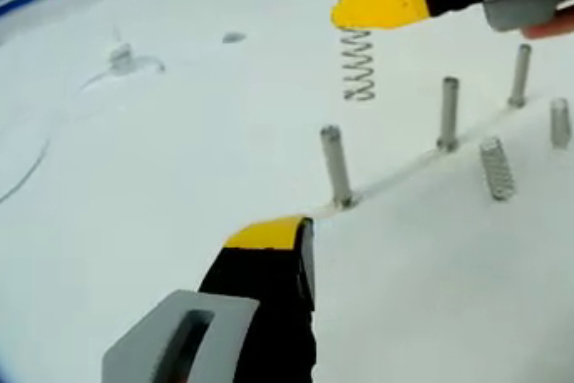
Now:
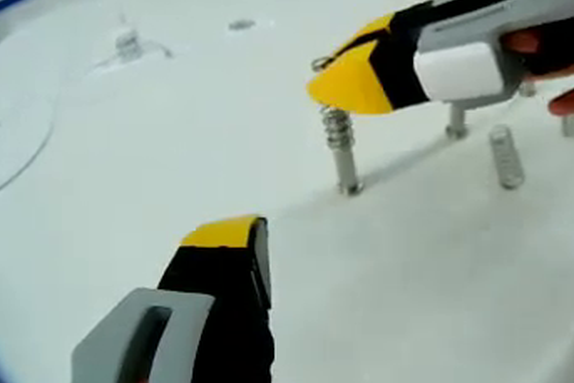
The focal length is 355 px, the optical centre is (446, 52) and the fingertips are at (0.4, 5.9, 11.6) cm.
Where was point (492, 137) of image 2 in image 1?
[483, 149]
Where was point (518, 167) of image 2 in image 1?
[508, 178]
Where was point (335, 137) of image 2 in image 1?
[328, 150]
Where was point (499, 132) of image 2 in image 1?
[489, 144]
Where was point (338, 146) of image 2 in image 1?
[332, 159]
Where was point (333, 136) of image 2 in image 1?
[327, 148]
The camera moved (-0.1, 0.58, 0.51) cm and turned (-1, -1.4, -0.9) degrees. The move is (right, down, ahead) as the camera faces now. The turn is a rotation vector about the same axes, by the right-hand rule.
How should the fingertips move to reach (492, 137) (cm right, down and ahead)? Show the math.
Same point in image 1: (483, 149)
Lens distortion: small
Without the rotation = (483, 149) rotated by (1, 1.4, 0.9) degrees = (490, 143)
Shift in y = 143 - 137 = 6 px, too small to triangulate
Estimated depth ≈ 24.9 cm
Right of the camera ≈ 3.3 cm
Down from the camera ≈ 6.2 cm
Offset = (right, down, depth) - fingertips = (3.3, 6.2, 24.9) - (0.4, 5.9, 11.6) = (2.9, 0.3, 13.3) cm
Between the fingers? no
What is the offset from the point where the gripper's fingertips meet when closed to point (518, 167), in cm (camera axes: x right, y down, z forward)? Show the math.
Same point in image 1: (508, 178)
Lens distortion: small
Without the rotation = (508, 178) rotated by (1, 1.4, 0.9) degrees = (515, 173)
Shift in y = 173 - 167 = 6 px, too small to triangulate
Estimated depth ≈ 22.3 cm
Right of the camera ≈ 4.7 cm
Down from the camera ≈ 7.6 cm
Offset = (right, down, depth) - fingertips = (4.7, 7.6, 22.3) - (0.4, 5.9, 11.6) = (4.3, 1.7, 10.7) cm
Between the fingers? no
